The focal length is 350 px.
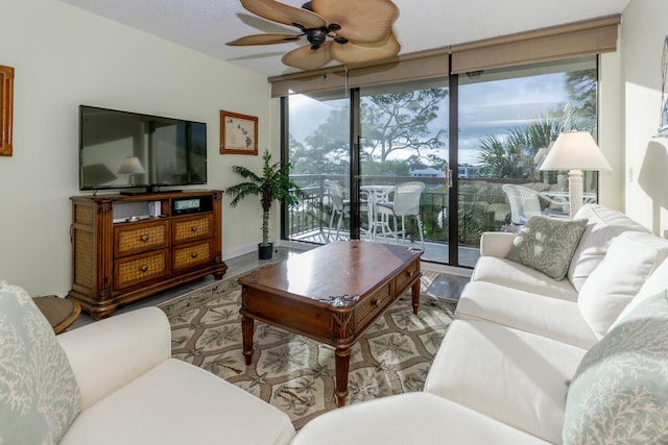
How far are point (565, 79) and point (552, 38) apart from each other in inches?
15.8

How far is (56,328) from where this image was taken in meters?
1.30

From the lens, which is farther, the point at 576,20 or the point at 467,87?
the point at 467,87

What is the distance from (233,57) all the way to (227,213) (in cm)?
188

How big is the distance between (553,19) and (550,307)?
2647 mm

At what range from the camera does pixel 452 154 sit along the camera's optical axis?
3.82 m

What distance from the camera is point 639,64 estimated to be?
2.56 meters

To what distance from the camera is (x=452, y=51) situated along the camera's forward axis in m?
3.62

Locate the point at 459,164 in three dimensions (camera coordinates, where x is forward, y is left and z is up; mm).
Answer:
(3818, -1381, 642)

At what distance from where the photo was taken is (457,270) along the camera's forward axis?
12.7 feet

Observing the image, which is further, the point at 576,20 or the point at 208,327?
the point at 576,20

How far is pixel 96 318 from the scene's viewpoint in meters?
2.73

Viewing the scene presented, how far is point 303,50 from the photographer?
2469 millimetres

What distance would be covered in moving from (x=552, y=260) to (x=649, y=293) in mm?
1174

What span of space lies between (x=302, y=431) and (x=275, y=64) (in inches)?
168

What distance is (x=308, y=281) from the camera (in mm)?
1990

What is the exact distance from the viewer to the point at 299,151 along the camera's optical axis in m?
5.01

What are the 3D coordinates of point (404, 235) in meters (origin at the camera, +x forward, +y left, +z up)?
(4.31, -0.87, -0.16)

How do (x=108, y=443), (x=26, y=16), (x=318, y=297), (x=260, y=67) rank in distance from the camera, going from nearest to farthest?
(x=108, y=443), (x=318, y=297), (x=26, y=16), (x=260, y=67)

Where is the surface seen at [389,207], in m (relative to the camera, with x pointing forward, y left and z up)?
(4.38, -0.70, 0.18)

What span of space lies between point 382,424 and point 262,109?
4.64 meters

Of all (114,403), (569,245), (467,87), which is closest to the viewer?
(114,403)

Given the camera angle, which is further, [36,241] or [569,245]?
[36,241]
